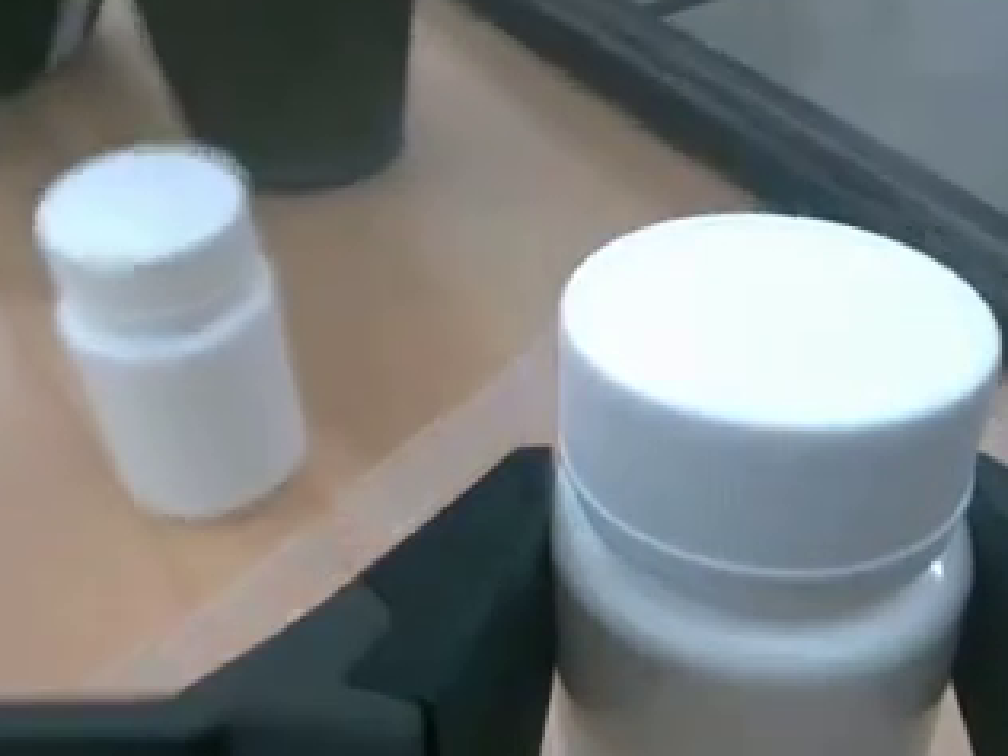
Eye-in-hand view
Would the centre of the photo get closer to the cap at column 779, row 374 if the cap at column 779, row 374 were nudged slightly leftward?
Yes.

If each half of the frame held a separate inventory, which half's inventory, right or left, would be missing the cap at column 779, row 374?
Left.

